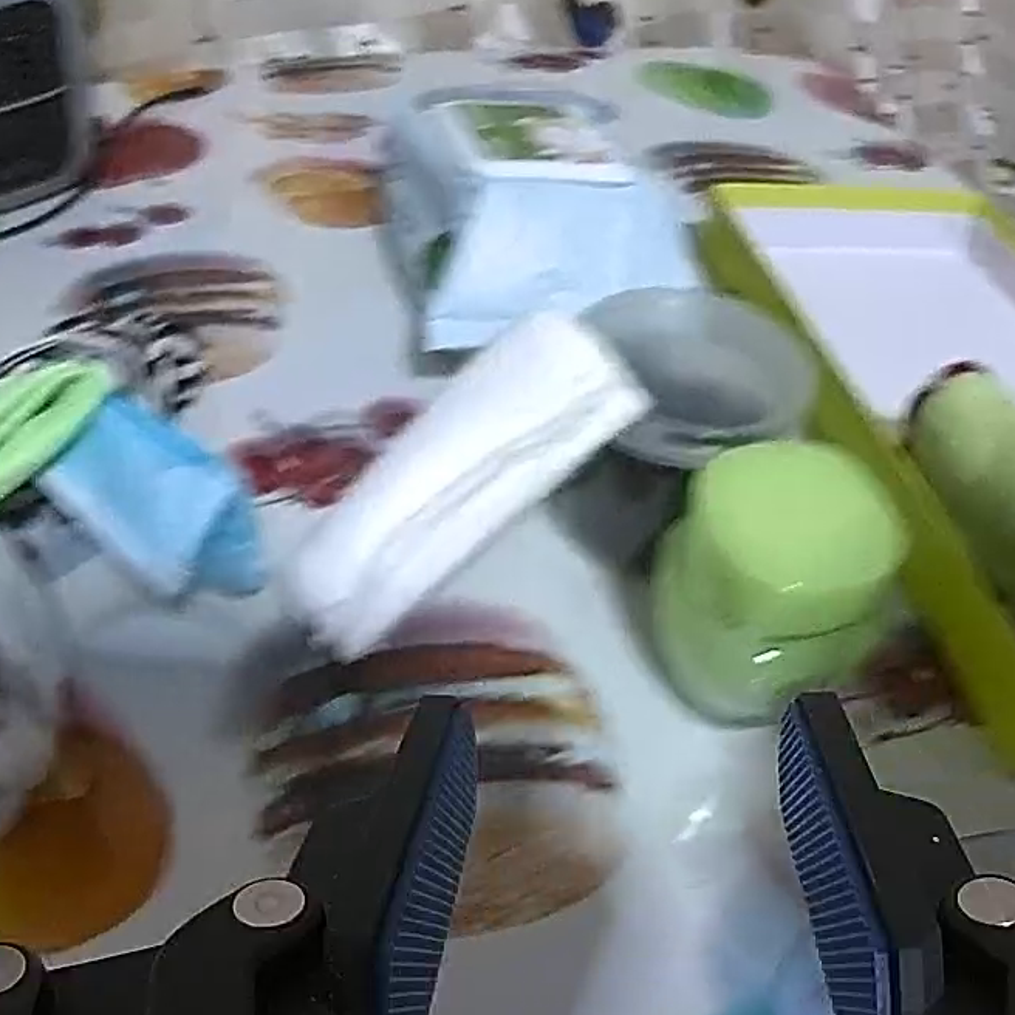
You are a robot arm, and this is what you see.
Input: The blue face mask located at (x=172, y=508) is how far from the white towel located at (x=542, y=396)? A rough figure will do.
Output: 9 centimetres
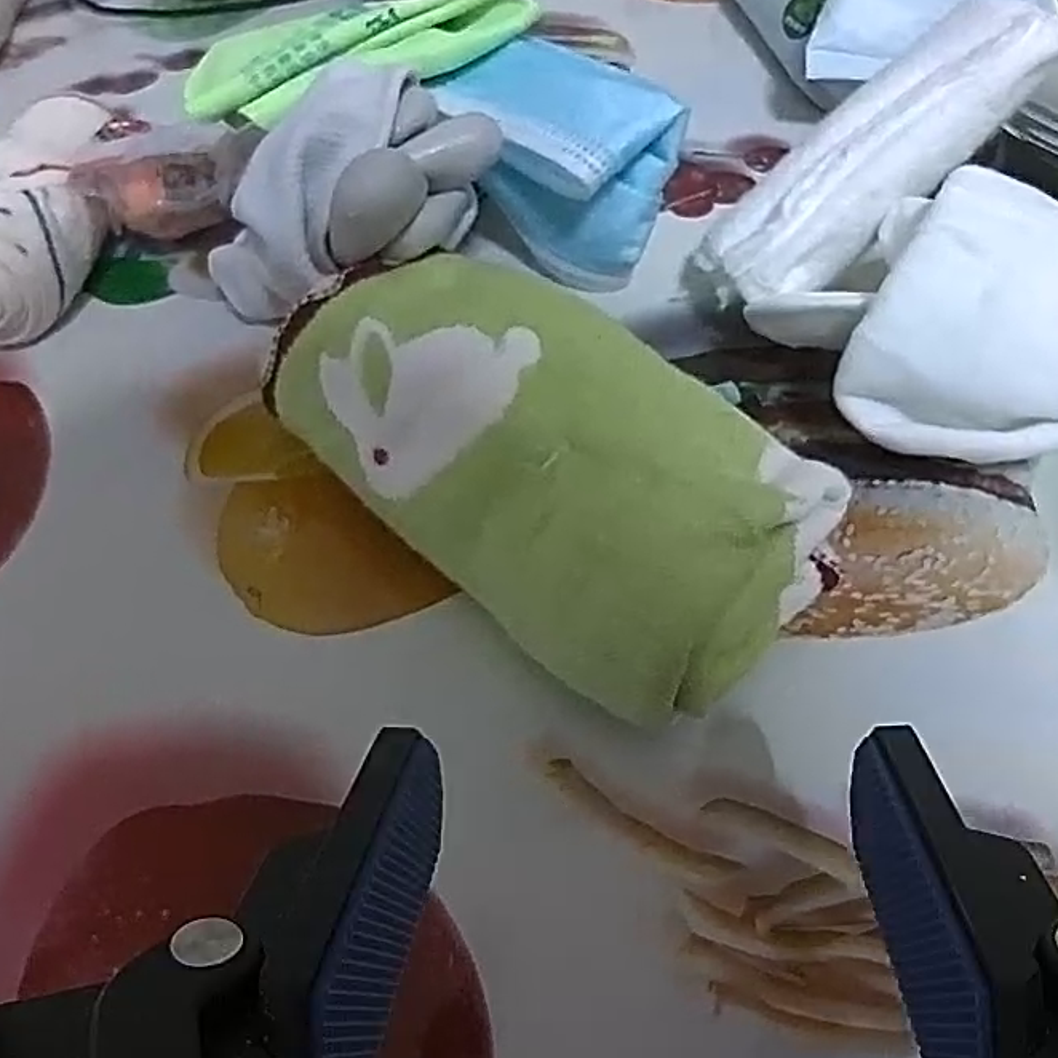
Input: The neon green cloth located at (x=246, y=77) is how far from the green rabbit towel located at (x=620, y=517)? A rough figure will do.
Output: 15 centimetres
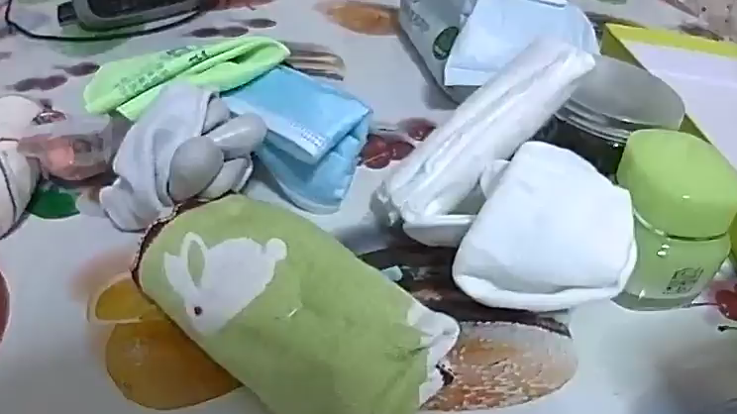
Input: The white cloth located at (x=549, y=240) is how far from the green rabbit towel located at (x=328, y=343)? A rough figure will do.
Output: 8 centimetres
